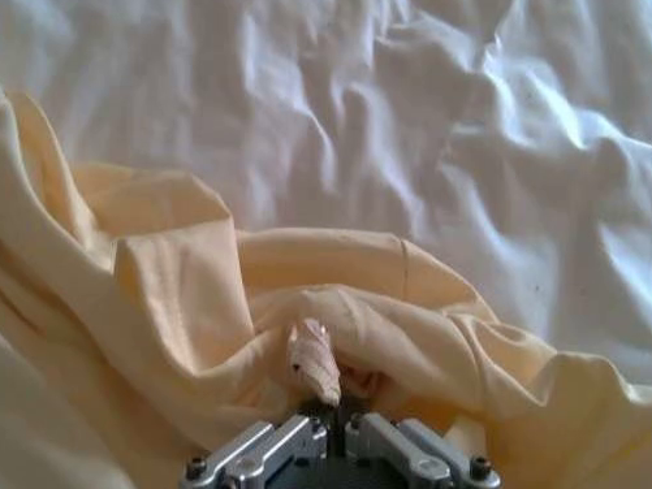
| line length the shirt seen at (74, 342) to the point at (316, 57) | 9 inches |
| line length the point at (77, 251) to the point at (519, 455) | 9 inches |
| the point at (316, 57) farther than the shirt seen at (74, 342) by | 5 inches |
| closer to viewer the point at (419, 65) vs the point at (519, 455) | the point at (519, 455) |
| less depth (the point at (371, 79) vs the point at (260, 221)) | the point at (260, 221) |
| spatial distance the point at (260, 221) to the point at (419, 65) | 7 inches |
| depth at the point at (570, 87) | 14 inches |
| the point at (77, 251) depth | 8 inches |
